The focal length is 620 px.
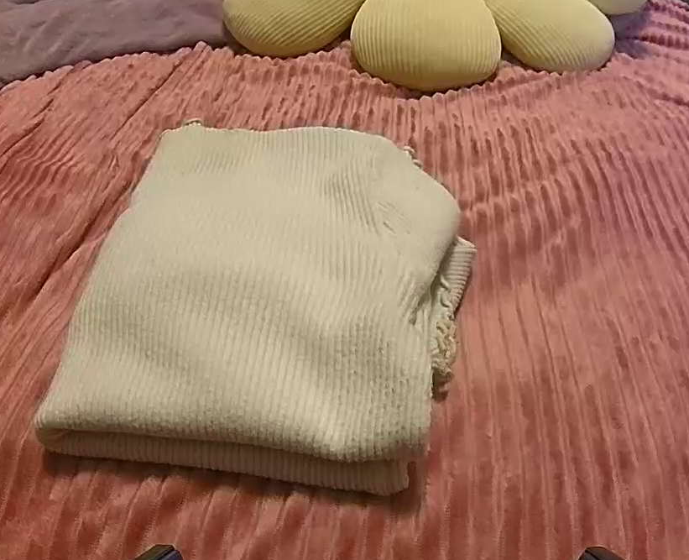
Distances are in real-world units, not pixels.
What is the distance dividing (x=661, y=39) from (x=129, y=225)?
2.545ft

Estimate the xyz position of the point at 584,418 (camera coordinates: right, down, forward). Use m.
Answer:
(0.125, 0.069, 0.303)

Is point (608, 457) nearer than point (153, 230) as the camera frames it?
Yes

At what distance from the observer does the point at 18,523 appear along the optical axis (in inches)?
10.12

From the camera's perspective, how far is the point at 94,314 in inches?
12.02

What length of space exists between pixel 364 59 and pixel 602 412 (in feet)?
1.468

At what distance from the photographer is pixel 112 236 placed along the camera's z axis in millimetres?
357

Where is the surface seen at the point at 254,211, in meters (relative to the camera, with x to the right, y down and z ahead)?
(-0.053, -0.041, 0.366)

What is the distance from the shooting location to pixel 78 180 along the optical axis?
49.8cm

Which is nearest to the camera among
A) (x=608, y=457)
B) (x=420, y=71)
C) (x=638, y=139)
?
(x=608, y=457)

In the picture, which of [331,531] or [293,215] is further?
[293,215]

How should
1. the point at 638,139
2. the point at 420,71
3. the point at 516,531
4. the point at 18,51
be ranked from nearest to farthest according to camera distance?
the point at 516,531 → the point at 638,139 → the point at 420,71 → the point at 18,51

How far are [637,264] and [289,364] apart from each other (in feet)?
0.848

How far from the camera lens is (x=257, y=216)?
1.187ft

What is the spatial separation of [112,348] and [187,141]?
0.212m

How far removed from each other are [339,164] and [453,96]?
0.241m

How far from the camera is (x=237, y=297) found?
302mm

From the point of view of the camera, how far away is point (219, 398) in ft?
0.870

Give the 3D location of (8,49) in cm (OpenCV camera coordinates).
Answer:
(-44.7, -33.0, 72.0)

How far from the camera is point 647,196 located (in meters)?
0.450

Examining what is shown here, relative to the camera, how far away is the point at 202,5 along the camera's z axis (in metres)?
0.720

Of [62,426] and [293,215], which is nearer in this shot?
[62,426]

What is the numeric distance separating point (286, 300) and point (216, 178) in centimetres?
13.8
